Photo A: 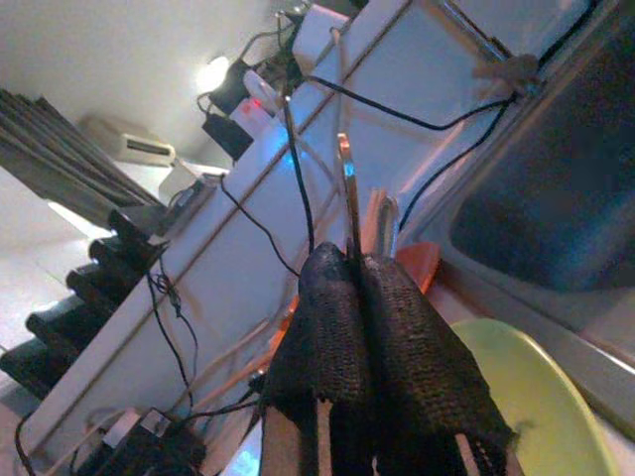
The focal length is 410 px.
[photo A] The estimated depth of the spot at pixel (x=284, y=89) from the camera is 0.522 metres.
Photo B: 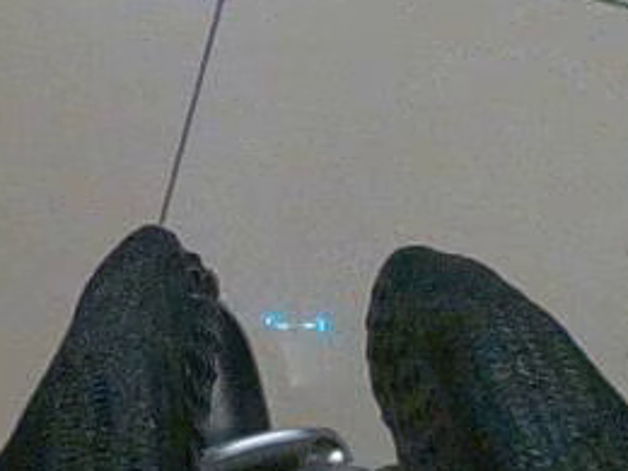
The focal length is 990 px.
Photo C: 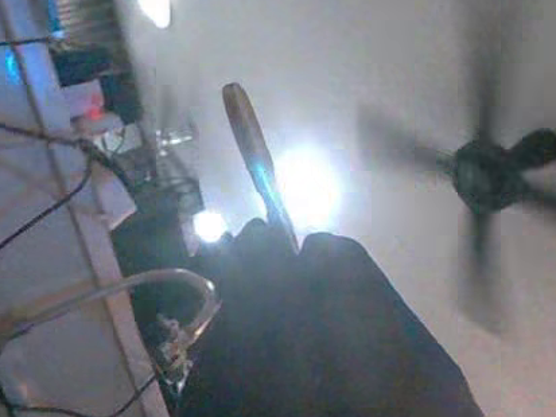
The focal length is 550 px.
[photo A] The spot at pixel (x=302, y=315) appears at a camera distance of 0.073 metres.
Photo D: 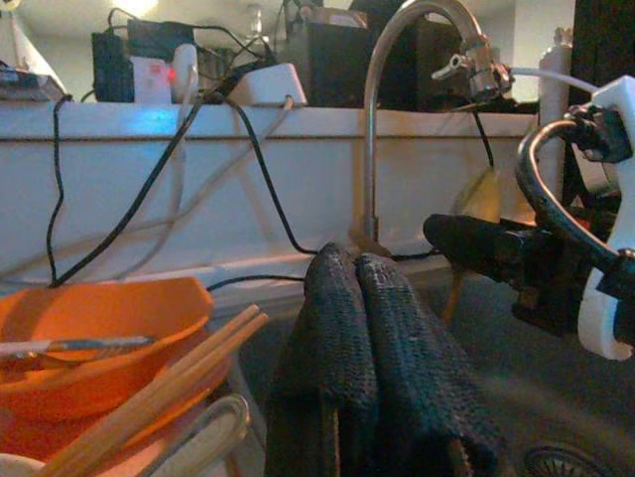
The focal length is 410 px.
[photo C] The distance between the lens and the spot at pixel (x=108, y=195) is 0.720 metres.
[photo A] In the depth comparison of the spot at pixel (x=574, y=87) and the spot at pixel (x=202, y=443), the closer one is the spot at pixel (x=574, y=87).
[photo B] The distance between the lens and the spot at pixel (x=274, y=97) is 0.619 metres.
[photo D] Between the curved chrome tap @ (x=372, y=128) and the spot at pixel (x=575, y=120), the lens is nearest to the spot at pixel (x=575, y=120).
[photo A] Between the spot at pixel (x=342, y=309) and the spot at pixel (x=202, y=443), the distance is 0.589 metres.
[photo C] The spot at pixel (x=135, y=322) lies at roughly 0.802 metres from the camera.
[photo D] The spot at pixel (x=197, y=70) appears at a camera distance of 0.444 metres.
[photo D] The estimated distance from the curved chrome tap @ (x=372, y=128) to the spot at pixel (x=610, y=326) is 0.391 metres.
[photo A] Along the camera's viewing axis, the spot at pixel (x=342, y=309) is 0.071 metres out.
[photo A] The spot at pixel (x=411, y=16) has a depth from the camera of 0.496 metres.
